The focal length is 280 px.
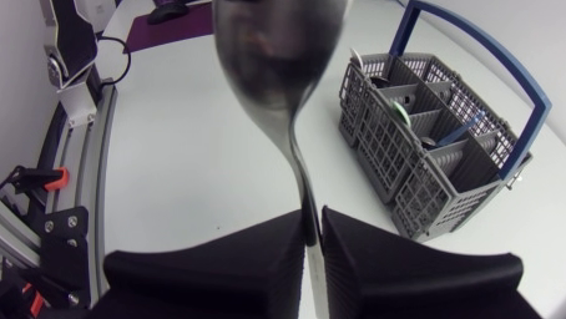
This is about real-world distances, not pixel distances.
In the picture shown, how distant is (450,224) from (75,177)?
46.5 centimetres

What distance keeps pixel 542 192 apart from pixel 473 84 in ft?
1.013

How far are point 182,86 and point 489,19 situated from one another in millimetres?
768

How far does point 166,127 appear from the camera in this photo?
1.349 ft

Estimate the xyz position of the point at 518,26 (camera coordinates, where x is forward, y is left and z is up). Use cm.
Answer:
(46.2, -57.4, 32.5)

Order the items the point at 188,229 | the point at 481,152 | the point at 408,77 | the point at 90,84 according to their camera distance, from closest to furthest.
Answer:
1. the point at 481,152
2. the point at 188,229
3. the point at 408,77
4. the point at 90,84

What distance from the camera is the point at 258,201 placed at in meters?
0.336

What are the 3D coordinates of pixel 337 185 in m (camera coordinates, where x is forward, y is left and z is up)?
(0.354, -0.068, -0.033)

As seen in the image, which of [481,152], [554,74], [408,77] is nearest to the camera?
[481,152]

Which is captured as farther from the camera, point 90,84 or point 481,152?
point 90,84

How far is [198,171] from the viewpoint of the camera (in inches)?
14.26

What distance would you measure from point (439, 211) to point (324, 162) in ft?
0.588

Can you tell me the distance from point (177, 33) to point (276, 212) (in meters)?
0.538

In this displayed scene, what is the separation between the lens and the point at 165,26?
64.8 centimetres

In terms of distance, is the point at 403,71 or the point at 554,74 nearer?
the point at 403,71

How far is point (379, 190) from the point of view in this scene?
1.102 feet

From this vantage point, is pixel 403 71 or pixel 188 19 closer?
pixel 403 71

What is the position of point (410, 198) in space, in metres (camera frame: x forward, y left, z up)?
(0.266, -0.129, -0.042)

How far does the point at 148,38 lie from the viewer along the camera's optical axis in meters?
0.607

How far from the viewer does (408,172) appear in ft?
0.880

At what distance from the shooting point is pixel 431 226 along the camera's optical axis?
9.67 inches

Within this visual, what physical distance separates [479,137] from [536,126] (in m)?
0.099

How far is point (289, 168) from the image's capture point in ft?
1.210
